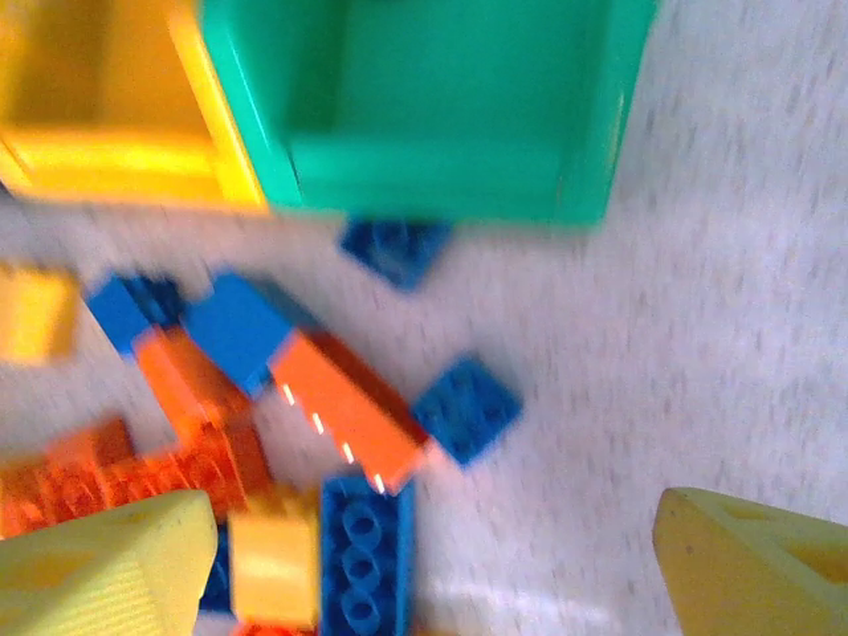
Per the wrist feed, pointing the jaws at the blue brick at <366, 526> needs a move down.
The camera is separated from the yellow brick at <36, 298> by 9.0 inches.
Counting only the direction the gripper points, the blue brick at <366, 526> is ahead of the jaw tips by 2.9 inches.
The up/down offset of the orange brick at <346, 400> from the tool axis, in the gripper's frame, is 1.4 inches down.
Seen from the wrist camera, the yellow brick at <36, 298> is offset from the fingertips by 6.9 inches left.
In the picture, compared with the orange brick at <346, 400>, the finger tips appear lower.
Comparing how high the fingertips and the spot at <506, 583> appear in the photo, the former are higher.
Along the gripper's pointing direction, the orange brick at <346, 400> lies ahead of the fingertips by 3.4 inches.
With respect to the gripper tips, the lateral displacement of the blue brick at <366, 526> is 1.0 inches left.
